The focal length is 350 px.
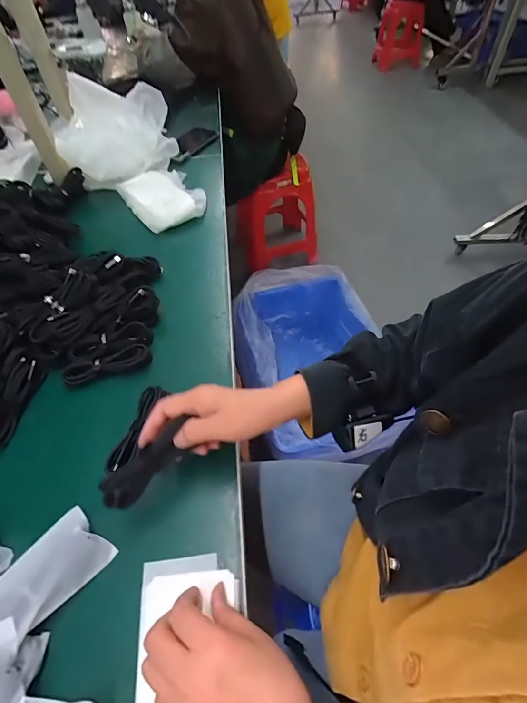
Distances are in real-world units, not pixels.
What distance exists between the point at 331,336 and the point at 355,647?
114.1cm

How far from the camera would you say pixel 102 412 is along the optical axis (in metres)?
0.506

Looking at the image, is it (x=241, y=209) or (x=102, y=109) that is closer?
(x=102, y=109)

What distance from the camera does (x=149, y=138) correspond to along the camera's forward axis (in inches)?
28.85

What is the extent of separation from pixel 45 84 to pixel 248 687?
0.986 m

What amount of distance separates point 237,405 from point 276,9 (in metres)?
1.844

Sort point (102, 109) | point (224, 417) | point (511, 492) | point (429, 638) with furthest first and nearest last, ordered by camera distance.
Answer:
point (102, 109) > point (224, 417) > point (429, 638) > point (511, 492)

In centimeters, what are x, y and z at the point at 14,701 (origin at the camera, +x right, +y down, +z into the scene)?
(-18.5, 26.0, 26.4)

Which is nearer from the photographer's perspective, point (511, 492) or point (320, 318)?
point (511, 492)

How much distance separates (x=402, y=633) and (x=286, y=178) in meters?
1.408

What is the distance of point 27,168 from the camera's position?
2.462ft

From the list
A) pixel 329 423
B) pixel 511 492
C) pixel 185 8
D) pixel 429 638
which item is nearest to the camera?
pixel 511 492

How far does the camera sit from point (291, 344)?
1382mm

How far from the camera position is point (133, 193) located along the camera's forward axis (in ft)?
2.236

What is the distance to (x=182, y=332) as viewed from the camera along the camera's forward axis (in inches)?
24.19

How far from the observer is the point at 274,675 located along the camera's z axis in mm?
239

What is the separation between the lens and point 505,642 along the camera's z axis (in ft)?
0.502

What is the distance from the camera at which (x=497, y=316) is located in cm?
23.1

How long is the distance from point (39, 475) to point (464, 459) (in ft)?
1.626

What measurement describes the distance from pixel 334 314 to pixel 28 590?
3.865ft

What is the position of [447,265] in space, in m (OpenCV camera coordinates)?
(0.848, -0.395, 1.632)

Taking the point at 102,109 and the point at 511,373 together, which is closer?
the point at 511,373

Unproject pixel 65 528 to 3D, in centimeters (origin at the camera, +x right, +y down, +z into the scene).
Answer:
(-18.6, 16.6, 33.3)
